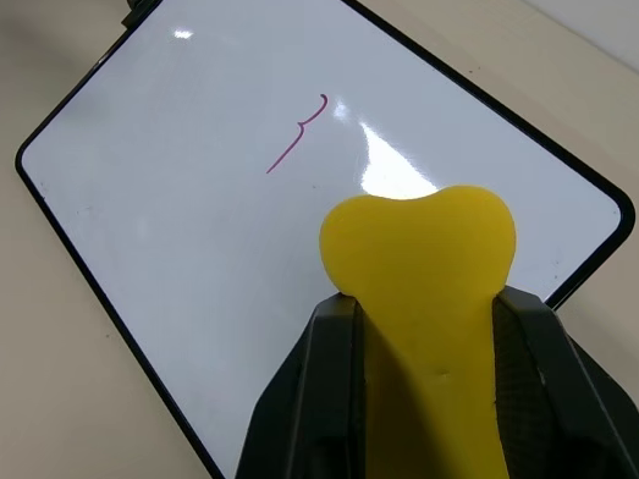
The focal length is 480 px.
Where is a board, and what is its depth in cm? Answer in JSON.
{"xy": [199, 177], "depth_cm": 24.9}
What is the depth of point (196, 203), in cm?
24.7
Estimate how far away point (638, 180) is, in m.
0.240
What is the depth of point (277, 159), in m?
0.238
